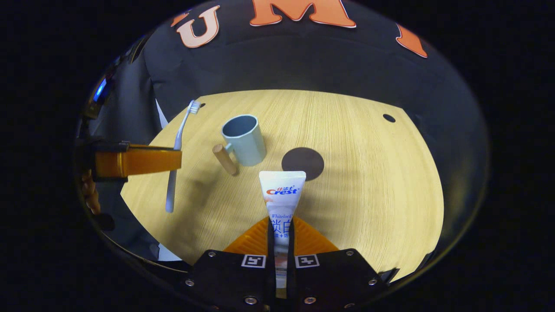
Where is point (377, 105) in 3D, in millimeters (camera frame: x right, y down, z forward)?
(410, -257, 420)

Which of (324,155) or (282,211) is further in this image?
(324,155)

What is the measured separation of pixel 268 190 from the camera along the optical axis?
120 millimetres

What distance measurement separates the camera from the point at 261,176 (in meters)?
0.113

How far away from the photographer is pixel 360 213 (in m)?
0.206

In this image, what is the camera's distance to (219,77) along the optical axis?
57.8cm

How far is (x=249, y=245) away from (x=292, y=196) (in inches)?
2.45

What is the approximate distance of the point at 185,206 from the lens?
0.864ft

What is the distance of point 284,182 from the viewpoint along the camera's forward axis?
0.116 m

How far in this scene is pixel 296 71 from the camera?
1.511 ft

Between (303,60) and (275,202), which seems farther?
(303,60)

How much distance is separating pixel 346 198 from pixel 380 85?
20.60 inches

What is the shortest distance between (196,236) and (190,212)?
6.6 centimetres

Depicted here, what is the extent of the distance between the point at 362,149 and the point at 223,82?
747 millimetres

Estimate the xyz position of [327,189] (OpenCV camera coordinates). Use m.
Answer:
(0.095, 0.064, 0.252)

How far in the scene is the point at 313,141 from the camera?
0.338 m

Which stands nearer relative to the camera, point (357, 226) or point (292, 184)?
point (292, 184)

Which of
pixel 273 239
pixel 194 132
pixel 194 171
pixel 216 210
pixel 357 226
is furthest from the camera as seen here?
pixel 194 132

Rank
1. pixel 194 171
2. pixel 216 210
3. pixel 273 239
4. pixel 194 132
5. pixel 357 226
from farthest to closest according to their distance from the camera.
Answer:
pixel 194 132
pixel 194 171
pixel 216 210
pixel 357 226
pixel 273 239

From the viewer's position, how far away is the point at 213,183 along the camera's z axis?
298mm

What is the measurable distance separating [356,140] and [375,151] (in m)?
0.063

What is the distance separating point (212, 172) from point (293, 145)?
0.218 m

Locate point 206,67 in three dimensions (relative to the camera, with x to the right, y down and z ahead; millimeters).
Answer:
(-392, -575, 516)
